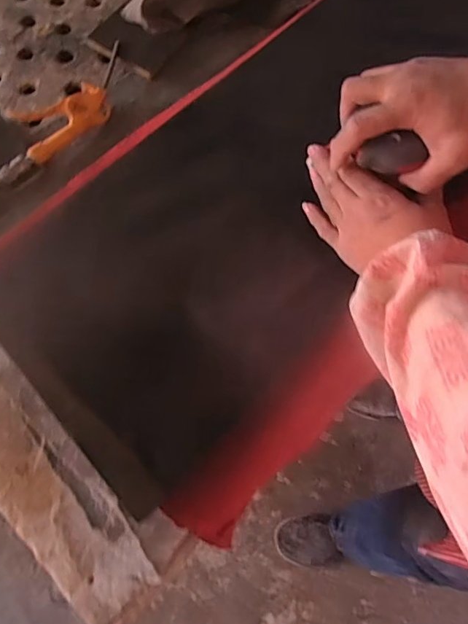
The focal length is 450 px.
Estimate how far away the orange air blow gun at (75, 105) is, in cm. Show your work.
Opposite edges: (8, 117), (119, 43)
True size ≈ 18.1 cm
Size in pixels = √((119 - 8)² + (117 - 43)²) = 133 px
Distance from the camera = focal length · true size / size in pixels = 450 · 18.1 / 133 = 61.2 cm
